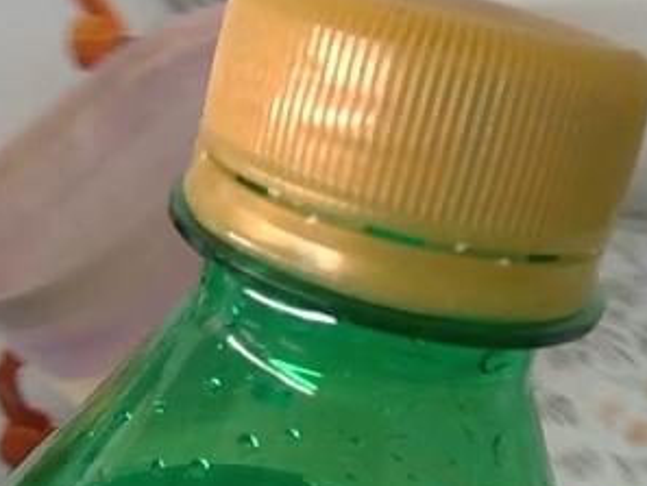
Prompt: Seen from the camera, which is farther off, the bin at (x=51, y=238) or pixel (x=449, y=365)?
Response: bin at (x=51, y=238)

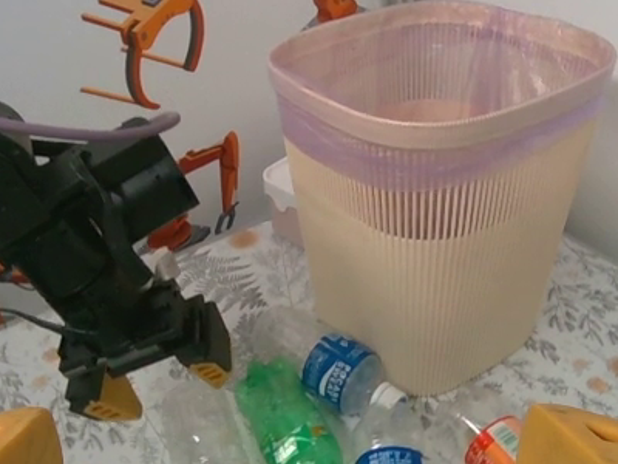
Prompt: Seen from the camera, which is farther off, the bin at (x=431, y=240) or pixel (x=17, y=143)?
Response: bin at (x=431, y=240)

